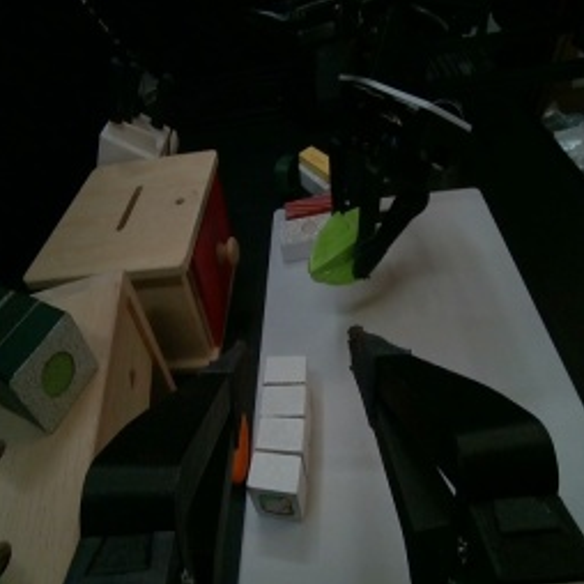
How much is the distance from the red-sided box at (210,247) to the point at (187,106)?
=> approximately 45.6cm
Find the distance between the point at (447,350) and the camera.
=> approximately 31.8cm
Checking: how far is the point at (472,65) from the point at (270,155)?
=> approximately 39.5cm
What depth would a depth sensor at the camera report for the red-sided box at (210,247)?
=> approximately 32.8cm
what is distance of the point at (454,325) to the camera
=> approximately 33.2cm
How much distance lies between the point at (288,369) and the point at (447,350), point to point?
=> approximately 14.4cm
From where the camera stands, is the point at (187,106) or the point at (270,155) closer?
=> the point at (270,155)
